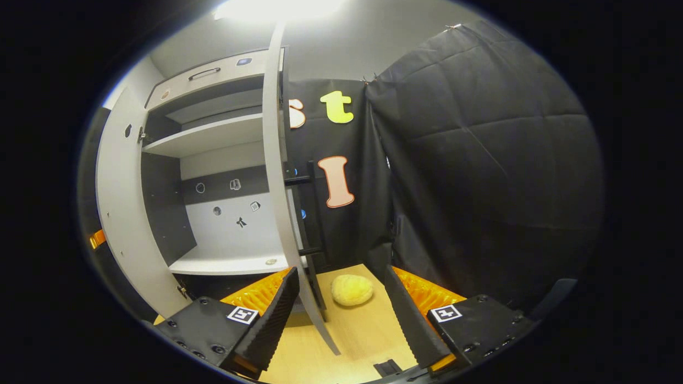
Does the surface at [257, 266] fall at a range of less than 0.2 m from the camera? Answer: No
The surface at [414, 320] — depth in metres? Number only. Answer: 0.065
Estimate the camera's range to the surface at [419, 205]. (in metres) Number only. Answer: 0.885
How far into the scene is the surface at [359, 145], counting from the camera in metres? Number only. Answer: 1.048
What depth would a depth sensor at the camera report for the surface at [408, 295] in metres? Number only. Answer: 0.089
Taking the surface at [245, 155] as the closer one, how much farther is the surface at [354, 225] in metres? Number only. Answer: 0.433
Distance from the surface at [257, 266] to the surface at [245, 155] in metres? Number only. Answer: 0.461
